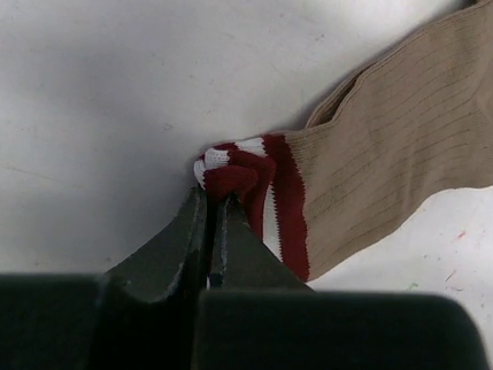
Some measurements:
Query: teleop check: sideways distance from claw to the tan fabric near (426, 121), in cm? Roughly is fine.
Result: Right 9 centimeters.
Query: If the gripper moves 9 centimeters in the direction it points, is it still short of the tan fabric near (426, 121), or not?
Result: No.
